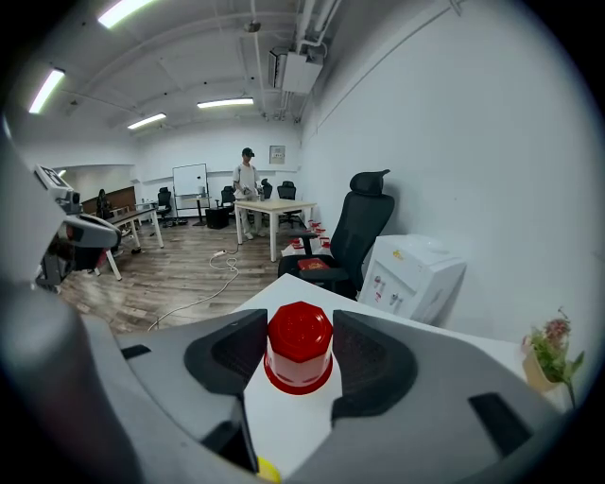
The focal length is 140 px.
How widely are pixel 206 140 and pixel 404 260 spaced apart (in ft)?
17.53

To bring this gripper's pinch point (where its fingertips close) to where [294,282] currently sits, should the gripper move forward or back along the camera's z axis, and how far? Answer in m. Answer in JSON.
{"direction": "forward", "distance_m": 0.301}

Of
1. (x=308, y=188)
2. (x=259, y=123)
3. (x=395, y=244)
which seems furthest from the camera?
(x=259, y=123)

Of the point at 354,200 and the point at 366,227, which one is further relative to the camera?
the point at 354,200

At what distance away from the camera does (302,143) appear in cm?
359.2

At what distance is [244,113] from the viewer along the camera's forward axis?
314.8 cm

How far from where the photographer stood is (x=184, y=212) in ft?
12.37

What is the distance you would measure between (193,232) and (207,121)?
3.43 m

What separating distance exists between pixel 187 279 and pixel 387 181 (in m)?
2.24

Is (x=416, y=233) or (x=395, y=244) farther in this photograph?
(x=416, y=233)

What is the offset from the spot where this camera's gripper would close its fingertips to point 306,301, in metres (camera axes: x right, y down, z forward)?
(0.019, 0.098, 0.232)

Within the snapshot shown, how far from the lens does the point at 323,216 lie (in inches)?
85.82

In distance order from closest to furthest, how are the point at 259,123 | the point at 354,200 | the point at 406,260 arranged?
1. the point at 406,260
2. the point at 354,200
3. the point at 259,123

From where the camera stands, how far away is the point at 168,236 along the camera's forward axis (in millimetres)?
2552

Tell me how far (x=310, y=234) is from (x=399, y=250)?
0.80 metres

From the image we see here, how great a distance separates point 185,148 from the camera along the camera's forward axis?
3255 millimetres

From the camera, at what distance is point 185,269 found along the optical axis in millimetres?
1603

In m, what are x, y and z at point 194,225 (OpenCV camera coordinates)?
(-2.958, -0.404, 3.382)

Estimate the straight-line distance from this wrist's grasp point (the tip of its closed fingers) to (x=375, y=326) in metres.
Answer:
0.06

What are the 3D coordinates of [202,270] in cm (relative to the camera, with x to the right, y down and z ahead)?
(-130.5, 40.4, 164.4)

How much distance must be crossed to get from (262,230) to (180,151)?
12.827ft

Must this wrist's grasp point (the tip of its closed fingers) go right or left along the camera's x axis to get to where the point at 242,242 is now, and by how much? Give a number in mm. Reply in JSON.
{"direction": "left", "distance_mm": 1107}

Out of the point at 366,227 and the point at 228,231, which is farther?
the point at 228,231

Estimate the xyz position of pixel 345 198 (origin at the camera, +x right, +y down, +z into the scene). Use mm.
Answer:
(357, -338, 1123)

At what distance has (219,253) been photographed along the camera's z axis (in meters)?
2.08

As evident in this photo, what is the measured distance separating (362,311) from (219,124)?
211.56 inches

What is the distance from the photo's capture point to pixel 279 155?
13.103ft
